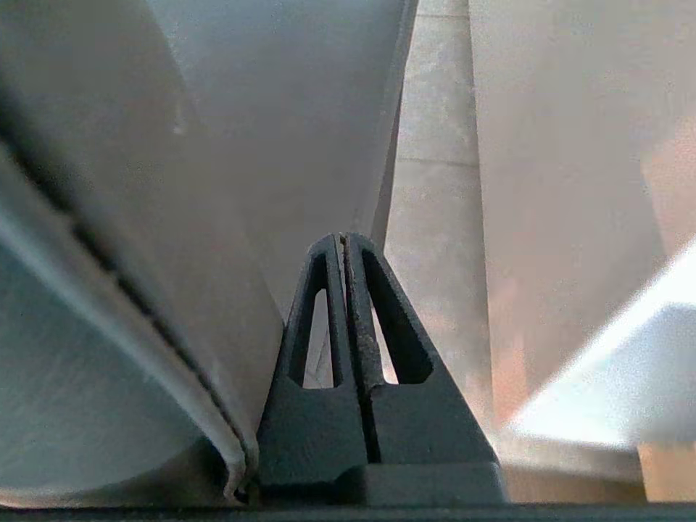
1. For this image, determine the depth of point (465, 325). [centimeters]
81.6 cm
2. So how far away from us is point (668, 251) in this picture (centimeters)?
40.3 cm
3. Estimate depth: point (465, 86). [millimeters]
1107 mm
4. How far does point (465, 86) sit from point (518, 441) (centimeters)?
78.4 cm
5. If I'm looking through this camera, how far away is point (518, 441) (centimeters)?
70.1 cm
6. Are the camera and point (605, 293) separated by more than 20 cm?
Yes
